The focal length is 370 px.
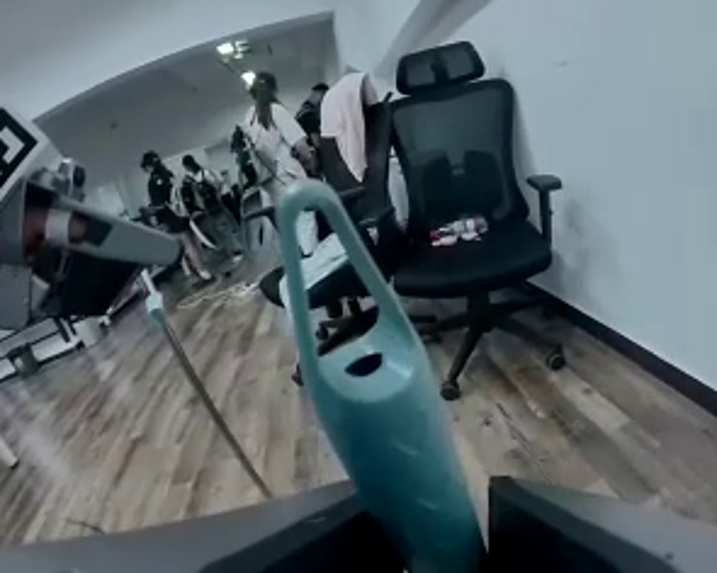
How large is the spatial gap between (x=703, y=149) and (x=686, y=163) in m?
0.063

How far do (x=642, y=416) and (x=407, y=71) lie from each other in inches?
59.12

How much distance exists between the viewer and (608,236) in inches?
38.38

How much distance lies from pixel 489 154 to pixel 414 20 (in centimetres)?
102.7

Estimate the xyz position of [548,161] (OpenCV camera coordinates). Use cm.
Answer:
(67.4, -47.2, 118.5)

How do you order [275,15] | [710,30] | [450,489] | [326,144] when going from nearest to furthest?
[450,489] → [710,30] → [326,144] → [275,15]

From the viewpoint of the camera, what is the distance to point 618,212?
89.7 cm

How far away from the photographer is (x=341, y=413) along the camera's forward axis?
0.242ft

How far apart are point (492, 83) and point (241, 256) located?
4.020 m

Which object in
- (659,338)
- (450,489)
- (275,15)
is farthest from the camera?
(275,15)

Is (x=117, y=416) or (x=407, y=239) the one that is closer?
(x=407, y=239)

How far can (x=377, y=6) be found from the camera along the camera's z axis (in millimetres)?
2128

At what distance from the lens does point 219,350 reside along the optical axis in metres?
2.267

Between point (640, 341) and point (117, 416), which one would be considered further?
point (117, 416)

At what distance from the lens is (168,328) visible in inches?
25.60

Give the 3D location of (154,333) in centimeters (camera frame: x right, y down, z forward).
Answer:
(-175.9, 38.7, 308.5)

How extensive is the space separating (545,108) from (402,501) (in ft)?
4.495

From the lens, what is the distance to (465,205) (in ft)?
4.549

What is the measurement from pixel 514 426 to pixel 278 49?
215.60 inches

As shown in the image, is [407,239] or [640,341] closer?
[640,341]

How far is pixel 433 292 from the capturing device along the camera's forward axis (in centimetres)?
108.8

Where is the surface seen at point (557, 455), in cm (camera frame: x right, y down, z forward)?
(51.4, 45.8, 82.2)

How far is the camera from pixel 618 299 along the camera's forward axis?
1.009 m
